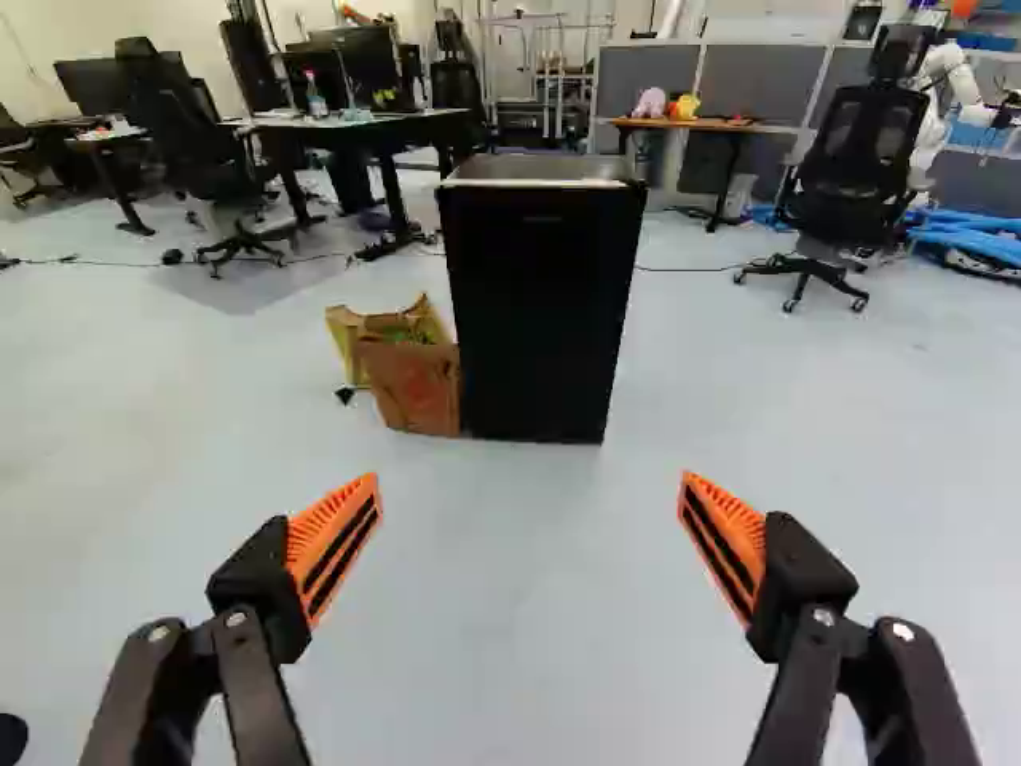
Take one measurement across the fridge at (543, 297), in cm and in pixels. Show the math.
Physical size ≈ 44.4 cm
Opposite edges: (450, 294), (627, 300)
Size in the image = √((627 − 450)² + (300 − 294)²) = 177 px
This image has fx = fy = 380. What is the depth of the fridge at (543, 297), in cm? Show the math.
Depth = focal length × physical size / size in the image = 380 × 44.4 / 177 = 95.3 cm
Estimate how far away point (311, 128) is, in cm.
181.2
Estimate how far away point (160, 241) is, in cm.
293.6
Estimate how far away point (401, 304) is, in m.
2.062
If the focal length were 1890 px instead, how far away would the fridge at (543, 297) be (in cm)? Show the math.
Depth = focal length × physical size / size in the image = 1890 × 44.4 / 177 = 474.1 cm
